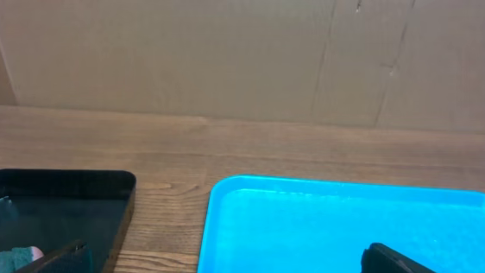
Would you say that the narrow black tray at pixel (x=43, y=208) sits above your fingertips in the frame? Yes
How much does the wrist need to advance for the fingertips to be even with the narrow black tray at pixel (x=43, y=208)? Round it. 0.21 m
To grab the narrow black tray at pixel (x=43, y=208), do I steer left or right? Left
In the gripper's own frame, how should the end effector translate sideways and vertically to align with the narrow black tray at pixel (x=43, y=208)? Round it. Left 0.23 m, then down 0.13 m
